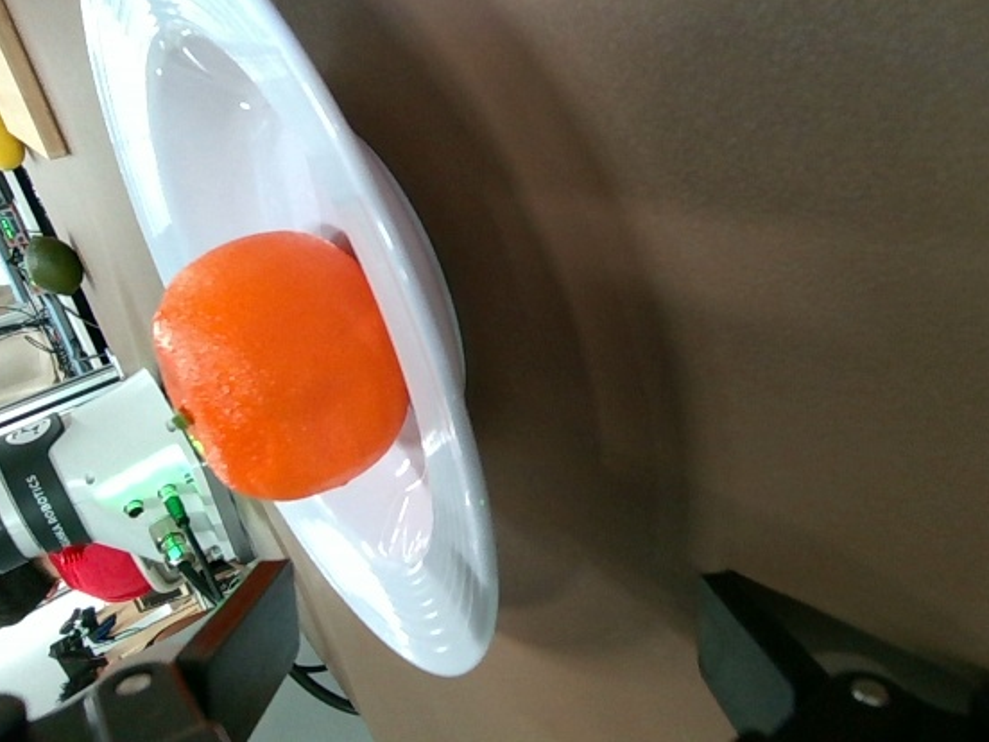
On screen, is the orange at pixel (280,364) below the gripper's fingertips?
no
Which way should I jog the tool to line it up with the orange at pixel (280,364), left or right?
left
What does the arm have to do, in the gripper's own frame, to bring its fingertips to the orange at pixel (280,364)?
left by 5.5 centimeters; up by 4.7 centimeters; forward by 1.1 centimeters
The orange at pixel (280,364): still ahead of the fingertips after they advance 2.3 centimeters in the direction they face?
no
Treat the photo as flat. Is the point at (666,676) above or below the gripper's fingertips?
below
